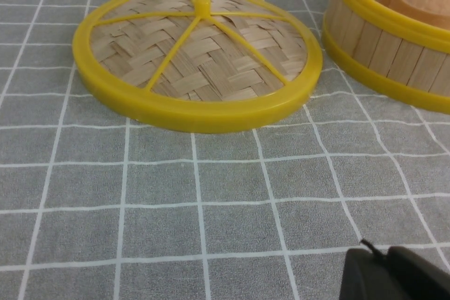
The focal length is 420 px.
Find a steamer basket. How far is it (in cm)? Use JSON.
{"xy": [436, 68], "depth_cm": 33.0}
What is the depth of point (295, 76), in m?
0.34
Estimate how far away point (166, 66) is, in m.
0.32
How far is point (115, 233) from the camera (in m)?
0.24
